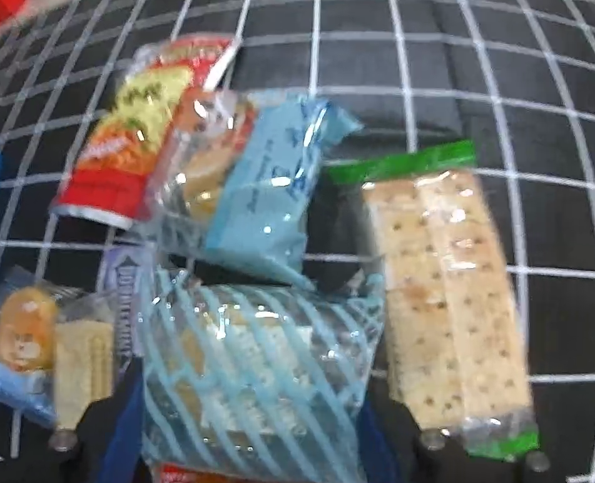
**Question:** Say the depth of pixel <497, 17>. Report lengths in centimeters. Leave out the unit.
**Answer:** 20.2

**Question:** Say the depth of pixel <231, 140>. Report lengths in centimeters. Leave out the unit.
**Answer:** 15.2

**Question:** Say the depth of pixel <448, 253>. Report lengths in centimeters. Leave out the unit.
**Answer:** 14.5

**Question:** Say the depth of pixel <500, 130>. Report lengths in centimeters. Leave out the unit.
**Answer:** 17.4

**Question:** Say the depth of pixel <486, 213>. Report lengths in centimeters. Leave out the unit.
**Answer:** 14.9

